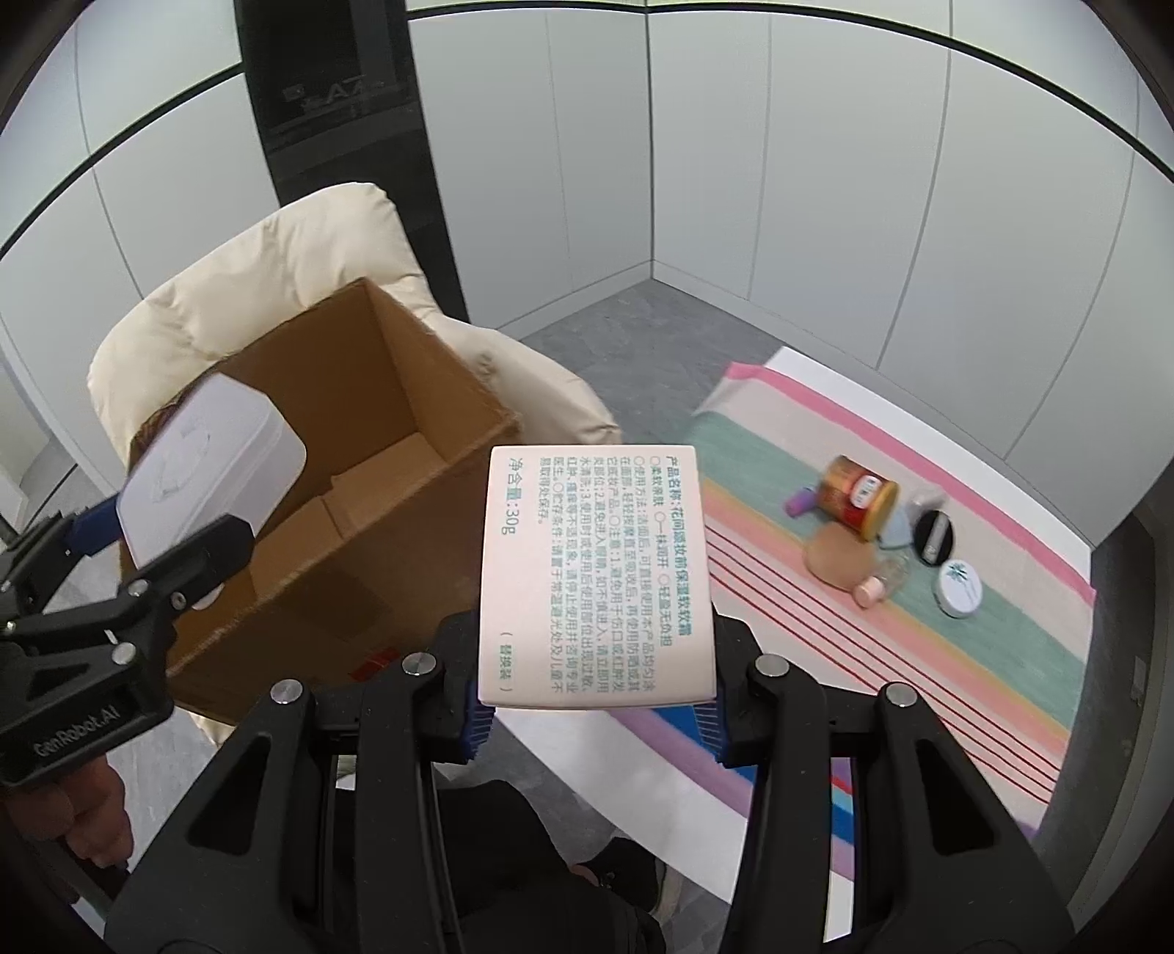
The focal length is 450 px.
check: width of the small white carton at pixel column 596, row 614 < 7.5 centimetres?
Answer:
yes
Please tell me the depth of the cardboard box at pixel column 368, row 551 as seen from the camera. I need it in centimeters. Spell it out.
Answer:
twenty-one centimetres
distance camera the striped cloth
I need it in centimeters. Spell it out.
Answer:
forty-seven centimetres
